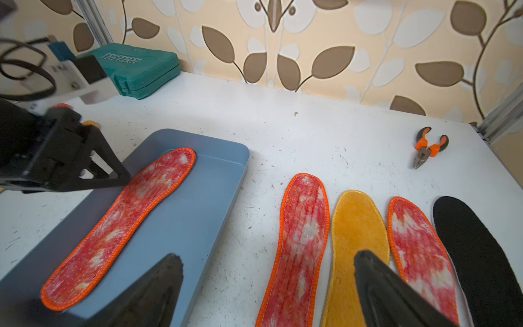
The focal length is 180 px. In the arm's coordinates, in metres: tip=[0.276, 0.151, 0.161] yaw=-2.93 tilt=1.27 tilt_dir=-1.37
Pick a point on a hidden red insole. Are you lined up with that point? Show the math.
Hidden red insole: pixel (82, 269)
Going straight down, the gripper lands at: (262, 316)
Error right in the image ≈ -0.212 m
Error up in the image ≈ 0.037 m
Image right, in the arm's axes = (cos(yaw), sin(yaw)) = (cos(-2.93), sin(-2.93)) = (-0.978, -0.210)
Image up, in the arm's axes = (-sin(yaw), cos(yaw)) = (0.210, -0.978)
Move = error right * image right + error up * image up = -0.212 * (-0.978, -0.210) + 0.037 * (0.210, -0.978) = (0.215, 0.008) m
Goal = tip + move = (0.276, 0.151) + (0.215, 0.008) = (0.491, 0.159) m
Distance to move = sqrt(0.215^2 + 0.008^2) = 0.215 m
Lined up (within 0.02 m)? 0.215 >= 0.02, so no
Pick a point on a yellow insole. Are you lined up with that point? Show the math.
Yellow insole: pixel (358, 232)
Going straight down, the gripper lands at: (262, 316)
Error right in the image ≈ 0.137 m
Error up in the image ≈ 0.091 m
Image right, in the arm's axes = (cos(yaw), sin(yaw)) = (cos(-2.93), sin(-2.93)) = (-0.978, -0.210)
Image up, in the arm's axes = (-sin(yaw), cos(yaw)) = (0.210, -0.978)
Move = error right * image right + error up * image up = 0.137 * (-0.978, -0.210) + 0.091 * (0.210, -0.978) = (-0.115, -0.118) m
Goal = tip + move = (0.276, 0.151) + (-0.115, -0.118) = (0.161, 0.033) m
Distance to move = sqrt((-0.115)^2 + (-0.118)^2) = 0.165 m
Lined up (within 0.02 m)? 0.165 >= 0.02, so no
